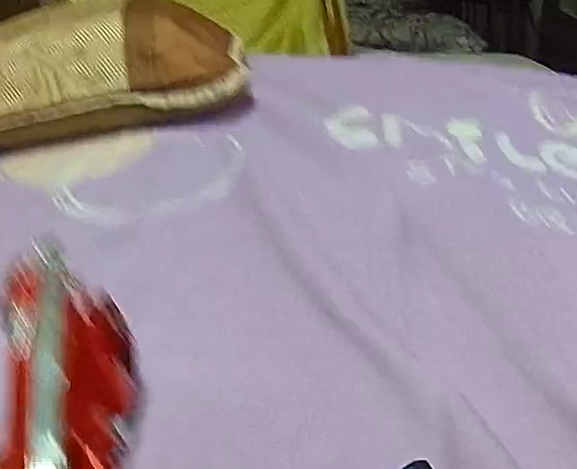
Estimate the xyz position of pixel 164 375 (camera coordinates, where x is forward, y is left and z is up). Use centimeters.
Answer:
(23.7, 5.5, -6.3)

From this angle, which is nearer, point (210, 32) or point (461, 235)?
point (461, 235)

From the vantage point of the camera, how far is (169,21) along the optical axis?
0.51 metres

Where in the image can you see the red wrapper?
(67,413)

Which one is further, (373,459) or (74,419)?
(373,459)

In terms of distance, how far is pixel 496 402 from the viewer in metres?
0.22

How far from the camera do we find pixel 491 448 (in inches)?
7.70

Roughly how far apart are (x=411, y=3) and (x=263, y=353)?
301.4 cm

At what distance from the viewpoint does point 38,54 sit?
48.0cm

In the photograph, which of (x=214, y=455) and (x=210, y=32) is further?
(x=210, y=32)

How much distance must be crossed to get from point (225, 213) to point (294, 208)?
44 mm

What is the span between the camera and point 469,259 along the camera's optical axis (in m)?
0.30

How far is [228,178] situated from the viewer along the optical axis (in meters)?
0.40

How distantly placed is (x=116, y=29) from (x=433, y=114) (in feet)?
1.01

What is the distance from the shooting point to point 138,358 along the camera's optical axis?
245mm

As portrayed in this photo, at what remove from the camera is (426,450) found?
0.652ft

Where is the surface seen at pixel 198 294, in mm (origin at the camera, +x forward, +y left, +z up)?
(284, 47, -31)

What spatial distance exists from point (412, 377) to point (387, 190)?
169 mm
